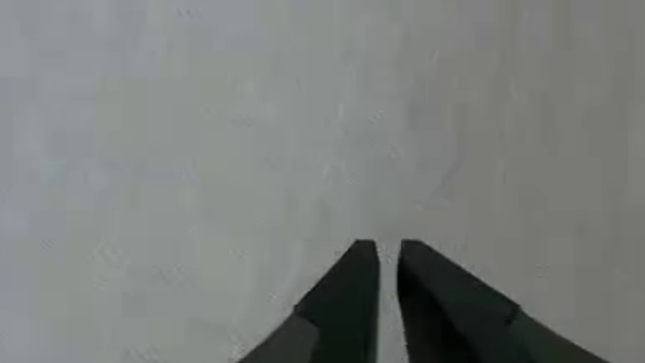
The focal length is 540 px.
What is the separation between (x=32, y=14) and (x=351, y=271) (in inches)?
7.67

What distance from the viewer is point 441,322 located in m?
0.08

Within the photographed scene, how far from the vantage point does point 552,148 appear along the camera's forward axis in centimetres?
17.2

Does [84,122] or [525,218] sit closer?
[525,218]

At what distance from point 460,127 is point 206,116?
0.286ft

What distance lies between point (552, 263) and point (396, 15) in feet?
0.34

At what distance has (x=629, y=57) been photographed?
7.13 inches

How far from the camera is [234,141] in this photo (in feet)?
0.61

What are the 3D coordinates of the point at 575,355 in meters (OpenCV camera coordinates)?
(0.029, 0.020, 0.062)

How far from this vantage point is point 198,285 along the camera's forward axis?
168mm

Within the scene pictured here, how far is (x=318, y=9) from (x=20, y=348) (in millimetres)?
151

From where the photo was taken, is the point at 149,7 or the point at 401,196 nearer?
the point at 401,196

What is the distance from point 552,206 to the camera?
165 millimetres

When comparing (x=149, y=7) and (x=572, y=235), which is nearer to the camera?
(x=572, y=235)

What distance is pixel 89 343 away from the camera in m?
0.16

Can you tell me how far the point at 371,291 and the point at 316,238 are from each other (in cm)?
8.8

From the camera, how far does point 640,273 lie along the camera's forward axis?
6.07 inches

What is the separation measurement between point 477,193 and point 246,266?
0.247 feet

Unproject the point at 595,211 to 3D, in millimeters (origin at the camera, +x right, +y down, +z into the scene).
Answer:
(84, 9, 162)

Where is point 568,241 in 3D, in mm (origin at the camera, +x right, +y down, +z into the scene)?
(74, 18, 160)

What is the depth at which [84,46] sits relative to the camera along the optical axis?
8.21 inches
